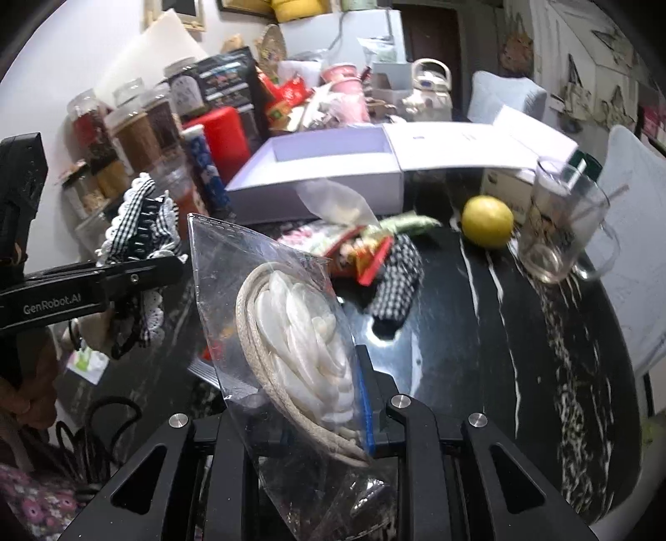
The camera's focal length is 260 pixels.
In this photo, of the point at (187,445) and the checked cloth roll at (396,275), the more distant one is the checked cloth roll at (396,275).
Seen from the camera, the lemon at (487,221) lies at a depth of 21.2 cm.
For the point at (393,261) versus the point at (219,308), the deeper object is the point at (393,261).
